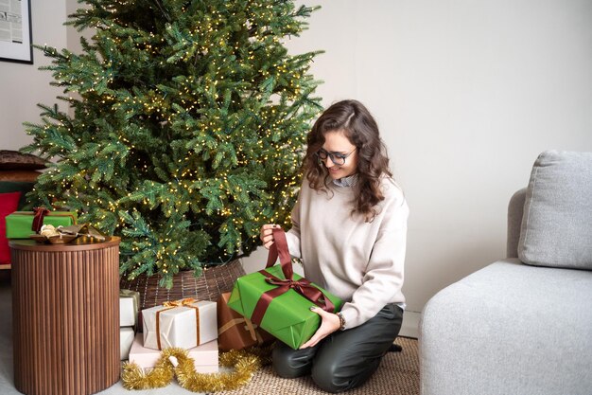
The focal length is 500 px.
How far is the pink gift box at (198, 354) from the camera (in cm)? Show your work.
Endpoints: (129, 351), (218, 358)
Physical size ≈ 34.1 cm
Size in pixels = √((218 - 129)² + (358 - 351)²) = 89 px
Distance from the camera = focal length · physical size / size in pixels = 500 · 34.1 / 89 = 191.6 cm
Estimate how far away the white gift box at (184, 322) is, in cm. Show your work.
Endpoints: (142, 327), (217, 324)
Physical size ≈ 29.0 cm
Size in pixels = √((217 - 142)² + (327 - 324)²) = 75 px
Distance from the camera = focal length · physical size / size in pixels = 500 · 29.0 / 75 = 193.3 cm
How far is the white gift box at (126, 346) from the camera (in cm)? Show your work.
Endpoints: (127, 327), (127, 359)
Physical size ≈ 12.9 cm
Size in pixels = 359 - 327 = 32 px
Distance from the camera = focal length · physical size / size in pixels = 500 · 12.9 / 32 = 201.6 cm
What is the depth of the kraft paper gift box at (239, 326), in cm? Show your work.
Endpoints: (227, 292), (227, 351)
Physical size ≈ 23.8 cm
Size in pixels = 351 - 292 = 59 px
Distance from the camera = focal length · physical size / size in pixels = 500 · 23.8 / 59 = 201.7 cm
